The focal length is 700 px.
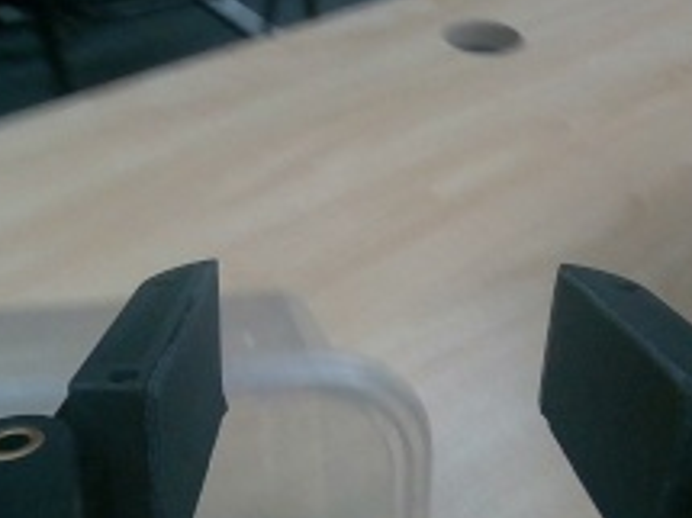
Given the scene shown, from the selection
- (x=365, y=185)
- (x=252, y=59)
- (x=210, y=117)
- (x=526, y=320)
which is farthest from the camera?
(x=252, y=59)

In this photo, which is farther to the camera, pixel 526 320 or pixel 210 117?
pixel 210 117

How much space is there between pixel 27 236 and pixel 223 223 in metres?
0.09

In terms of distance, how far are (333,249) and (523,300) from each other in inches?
3.23

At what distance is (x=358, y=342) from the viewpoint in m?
0.26

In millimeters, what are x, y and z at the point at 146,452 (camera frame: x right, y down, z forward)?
(-20, 20, 70)

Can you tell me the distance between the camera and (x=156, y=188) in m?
0.34

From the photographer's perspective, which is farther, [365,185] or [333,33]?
[333,33]

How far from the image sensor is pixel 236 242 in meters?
0.31

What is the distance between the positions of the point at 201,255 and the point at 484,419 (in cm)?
13.8

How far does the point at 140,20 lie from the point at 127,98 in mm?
1596

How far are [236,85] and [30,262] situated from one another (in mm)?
170

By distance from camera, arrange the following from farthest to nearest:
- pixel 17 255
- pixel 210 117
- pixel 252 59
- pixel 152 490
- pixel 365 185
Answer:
1. pixel 252 59
2. pixel 210 117
3. pixel 365 185
4. pixel 17 255
5. pixel 152 490

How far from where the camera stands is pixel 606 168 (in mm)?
348

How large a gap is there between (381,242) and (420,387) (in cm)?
8.0

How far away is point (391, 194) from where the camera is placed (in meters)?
0.33

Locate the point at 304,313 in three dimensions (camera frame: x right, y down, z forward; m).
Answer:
(-0.017, 0.022, 0.274)

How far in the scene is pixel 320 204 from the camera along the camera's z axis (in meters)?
0.33

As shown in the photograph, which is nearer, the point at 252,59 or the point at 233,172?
the point at 233,172

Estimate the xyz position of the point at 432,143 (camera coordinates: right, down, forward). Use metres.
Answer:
(0.044, -0.059, 0.364)

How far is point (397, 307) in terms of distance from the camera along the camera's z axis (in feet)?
0.91

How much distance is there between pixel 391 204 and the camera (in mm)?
326

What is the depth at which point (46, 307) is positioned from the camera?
276 mm
